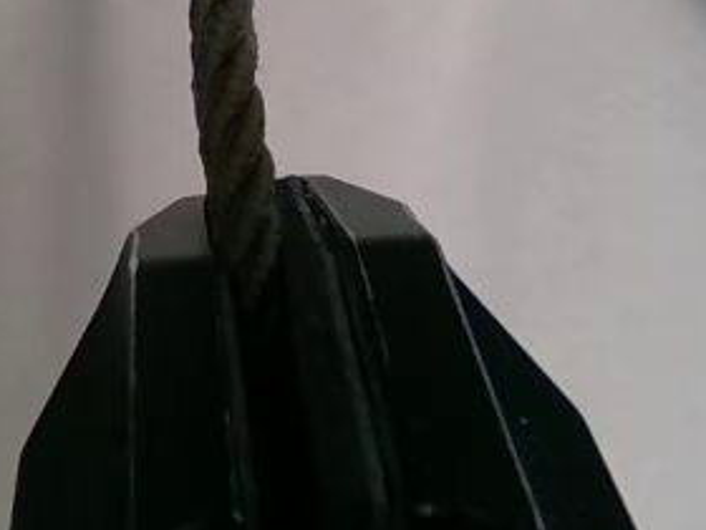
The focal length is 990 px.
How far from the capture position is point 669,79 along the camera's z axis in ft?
0.629

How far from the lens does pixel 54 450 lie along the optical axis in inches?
2.41

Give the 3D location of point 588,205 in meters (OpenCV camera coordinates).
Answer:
(0.041, -0.011, 0.186)

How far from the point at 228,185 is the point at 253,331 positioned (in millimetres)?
11

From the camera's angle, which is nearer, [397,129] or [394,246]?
[394,246]

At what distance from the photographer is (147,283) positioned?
6.9 centimetres

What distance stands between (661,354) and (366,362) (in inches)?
5.02

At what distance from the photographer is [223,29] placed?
0.075 meters

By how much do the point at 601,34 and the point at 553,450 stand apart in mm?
142

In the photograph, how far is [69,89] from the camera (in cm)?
18.1

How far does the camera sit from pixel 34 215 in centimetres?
17.7

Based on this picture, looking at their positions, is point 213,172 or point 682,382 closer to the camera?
point 213,172

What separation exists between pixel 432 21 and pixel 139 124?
0.194 ft

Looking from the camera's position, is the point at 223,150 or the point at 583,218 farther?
the point at 583,218

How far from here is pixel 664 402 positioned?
181mm

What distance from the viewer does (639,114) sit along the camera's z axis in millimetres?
190

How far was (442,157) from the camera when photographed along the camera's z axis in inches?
7.26

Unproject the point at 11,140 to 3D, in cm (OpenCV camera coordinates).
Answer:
(-6.5, -2.3, 17.9)

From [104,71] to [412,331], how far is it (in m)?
0.132

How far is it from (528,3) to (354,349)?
0.140 m

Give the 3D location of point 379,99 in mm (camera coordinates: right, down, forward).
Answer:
(4, -31, 185)
